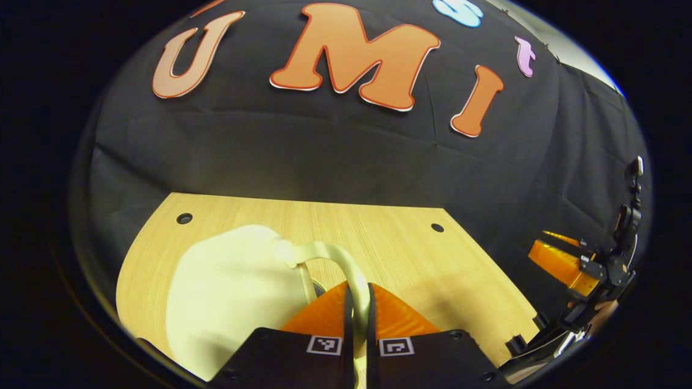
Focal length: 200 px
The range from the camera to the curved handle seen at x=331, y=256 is 14.7cm.
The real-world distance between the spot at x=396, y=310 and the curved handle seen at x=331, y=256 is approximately 7.1cm.
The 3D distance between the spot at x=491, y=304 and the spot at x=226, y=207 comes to 92.7cm.
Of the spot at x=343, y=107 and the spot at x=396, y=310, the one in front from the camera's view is the spot at x=396, y=310.
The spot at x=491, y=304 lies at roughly 37.5cm from the camera.
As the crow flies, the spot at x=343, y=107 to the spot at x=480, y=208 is 82.2cm.
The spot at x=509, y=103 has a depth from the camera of 44.1cm.
